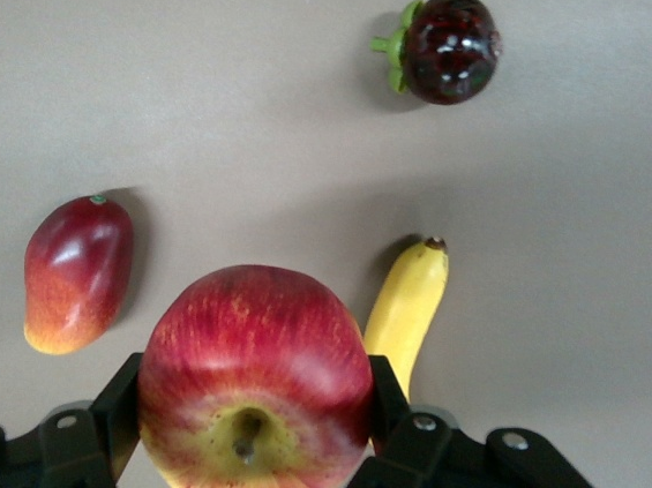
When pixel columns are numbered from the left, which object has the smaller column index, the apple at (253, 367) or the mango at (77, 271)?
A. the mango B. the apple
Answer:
A.
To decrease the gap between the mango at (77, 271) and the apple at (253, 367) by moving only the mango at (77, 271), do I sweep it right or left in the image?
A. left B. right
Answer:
B.
